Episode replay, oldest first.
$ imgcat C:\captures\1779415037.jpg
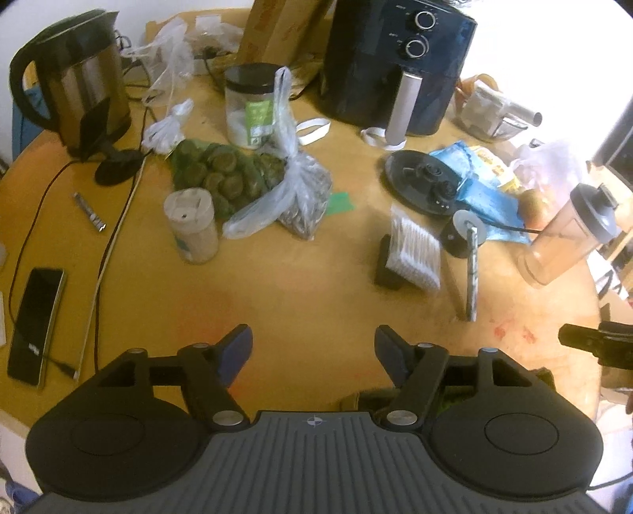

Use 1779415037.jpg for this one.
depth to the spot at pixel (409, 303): 290mm
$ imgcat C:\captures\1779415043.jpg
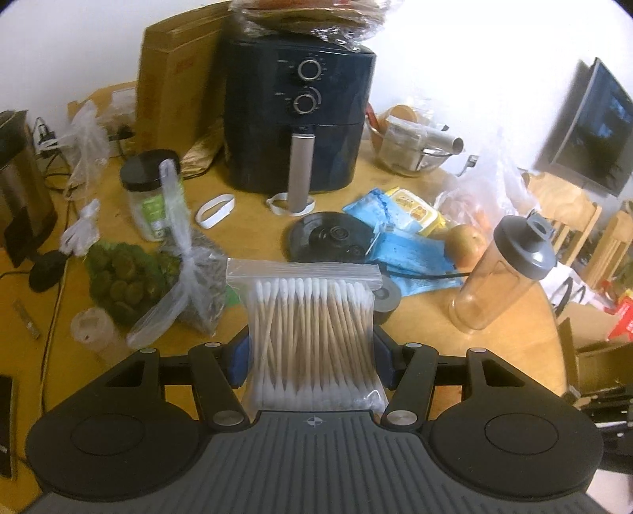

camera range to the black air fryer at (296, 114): 366mm
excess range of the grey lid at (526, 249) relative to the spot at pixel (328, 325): 111mm
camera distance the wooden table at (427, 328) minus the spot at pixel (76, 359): 113mm
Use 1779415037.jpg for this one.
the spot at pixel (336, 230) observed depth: 318mm
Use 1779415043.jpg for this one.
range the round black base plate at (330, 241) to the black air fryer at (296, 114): 189mm
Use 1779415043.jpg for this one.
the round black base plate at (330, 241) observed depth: 403mm
